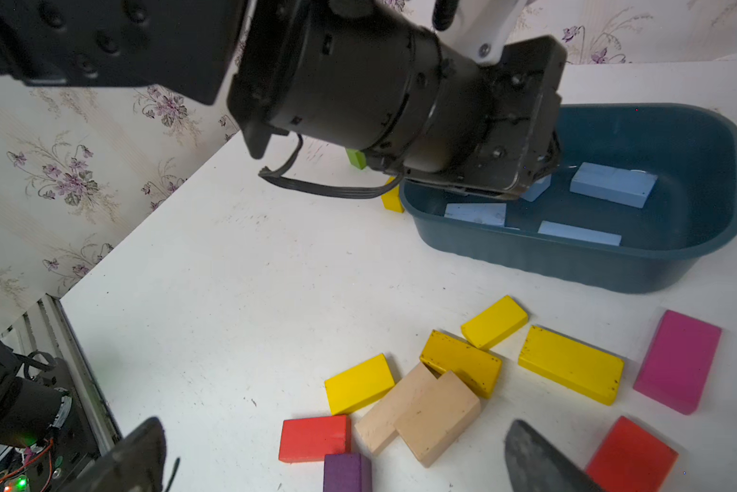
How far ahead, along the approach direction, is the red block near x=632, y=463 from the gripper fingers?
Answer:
6.2cm
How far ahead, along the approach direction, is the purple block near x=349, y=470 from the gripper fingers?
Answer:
8.3cm
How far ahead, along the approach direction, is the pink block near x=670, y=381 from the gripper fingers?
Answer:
9.6cm
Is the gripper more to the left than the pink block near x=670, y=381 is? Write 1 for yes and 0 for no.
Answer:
1
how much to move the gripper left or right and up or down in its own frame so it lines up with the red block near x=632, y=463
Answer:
18.0cm right and 10.7cm down
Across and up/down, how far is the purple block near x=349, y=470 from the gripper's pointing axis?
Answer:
0.7cm right and 15.0cm down
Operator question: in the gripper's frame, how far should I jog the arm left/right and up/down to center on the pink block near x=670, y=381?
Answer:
22.1cm right and 7.8cm down
